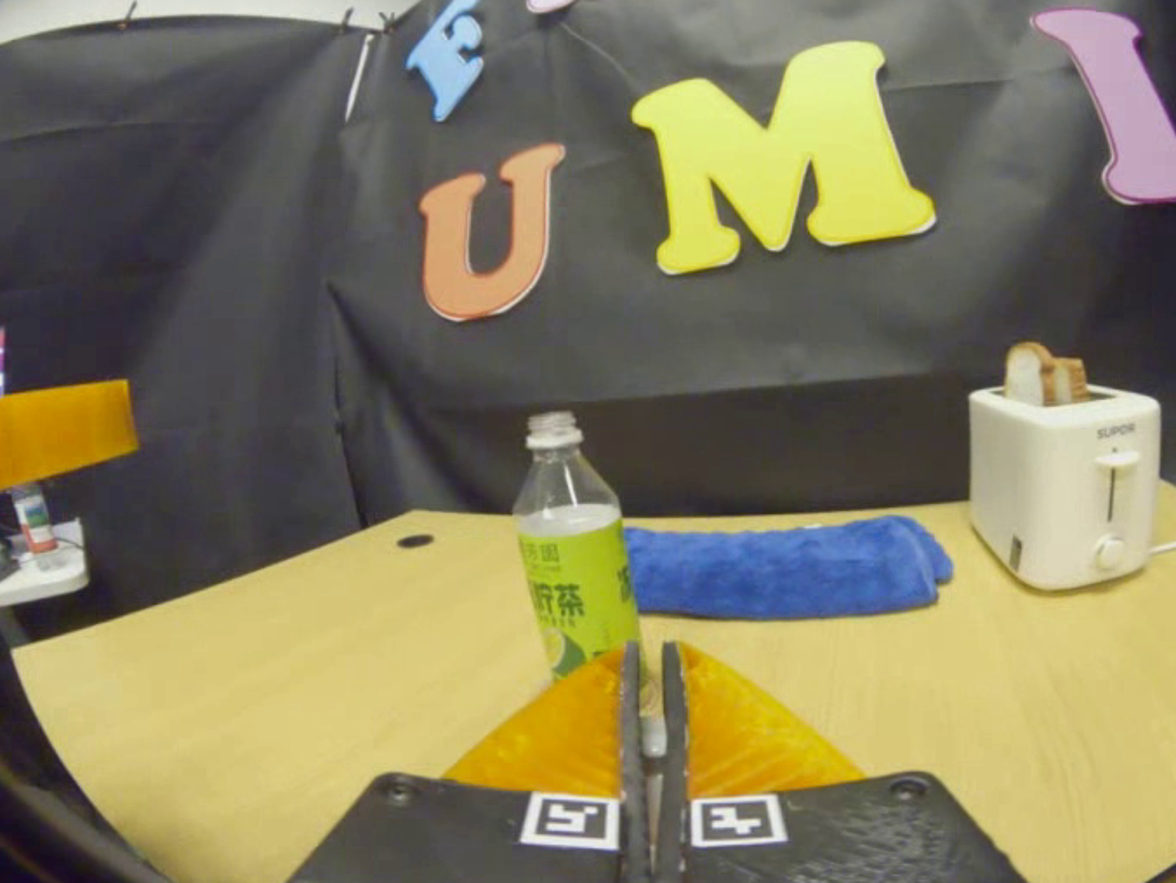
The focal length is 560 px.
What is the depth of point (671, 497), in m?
0.735
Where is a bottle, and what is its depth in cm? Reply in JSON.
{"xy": [575, 565], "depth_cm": 28.4}
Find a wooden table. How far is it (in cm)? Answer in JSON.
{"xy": [268, 720], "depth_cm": 27.1}
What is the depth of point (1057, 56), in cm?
40.0
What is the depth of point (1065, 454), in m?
0.321
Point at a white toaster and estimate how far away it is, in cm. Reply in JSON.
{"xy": [1063, 485], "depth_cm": 32.4}
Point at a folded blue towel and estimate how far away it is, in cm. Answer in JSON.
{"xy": [784, 569], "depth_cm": 47.9}
